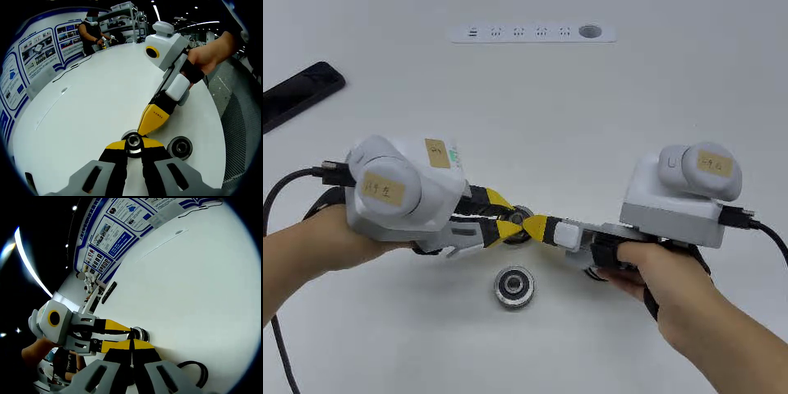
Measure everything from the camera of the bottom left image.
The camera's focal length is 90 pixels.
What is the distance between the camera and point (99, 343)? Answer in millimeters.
120mm.

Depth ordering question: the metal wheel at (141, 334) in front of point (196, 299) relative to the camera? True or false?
False.

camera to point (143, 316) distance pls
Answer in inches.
6.9in.

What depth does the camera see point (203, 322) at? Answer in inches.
3.0in.

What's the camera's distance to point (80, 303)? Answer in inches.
143.0in.

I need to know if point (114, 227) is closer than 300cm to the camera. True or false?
True.

